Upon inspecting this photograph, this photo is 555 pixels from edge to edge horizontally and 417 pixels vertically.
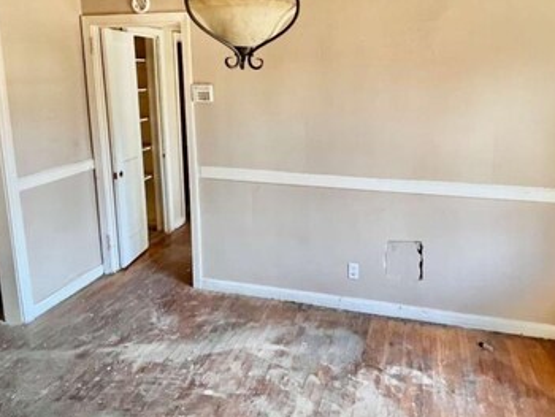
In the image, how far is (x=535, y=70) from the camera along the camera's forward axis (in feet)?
7.66

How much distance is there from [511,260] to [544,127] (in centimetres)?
85

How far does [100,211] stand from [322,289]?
1899mm

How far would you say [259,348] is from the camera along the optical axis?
288 cm

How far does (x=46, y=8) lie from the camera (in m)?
3.01

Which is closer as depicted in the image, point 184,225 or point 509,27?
point 509,27

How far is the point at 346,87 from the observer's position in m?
2.75

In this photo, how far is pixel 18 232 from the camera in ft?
10.1

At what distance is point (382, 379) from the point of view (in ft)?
8.39

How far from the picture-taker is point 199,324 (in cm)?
316

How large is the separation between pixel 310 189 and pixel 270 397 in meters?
1.28

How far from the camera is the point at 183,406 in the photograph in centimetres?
246

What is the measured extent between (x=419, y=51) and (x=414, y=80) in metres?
0.17

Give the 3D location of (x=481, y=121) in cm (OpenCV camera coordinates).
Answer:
(124, -53, 252)

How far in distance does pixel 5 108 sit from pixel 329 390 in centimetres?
254

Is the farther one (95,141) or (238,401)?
(95,141)

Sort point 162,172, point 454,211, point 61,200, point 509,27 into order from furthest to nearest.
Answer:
point 162,172 → point 61,200 → point 454,211 → point 509,27

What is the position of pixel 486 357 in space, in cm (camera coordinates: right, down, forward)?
(125, 87, 267)

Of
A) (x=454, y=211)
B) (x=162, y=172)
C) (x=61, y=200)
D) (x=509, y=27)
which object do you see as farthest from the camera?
(x=162, y=172)

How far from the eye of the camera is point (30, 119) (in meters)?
3.04

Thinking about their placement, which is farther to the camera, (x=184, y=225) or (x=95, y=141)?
(x=184, y=225)

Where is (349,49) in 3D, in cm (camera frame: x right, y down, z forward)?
(47, -102, 267)

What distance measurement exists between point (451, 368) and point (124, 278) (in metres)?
2.56
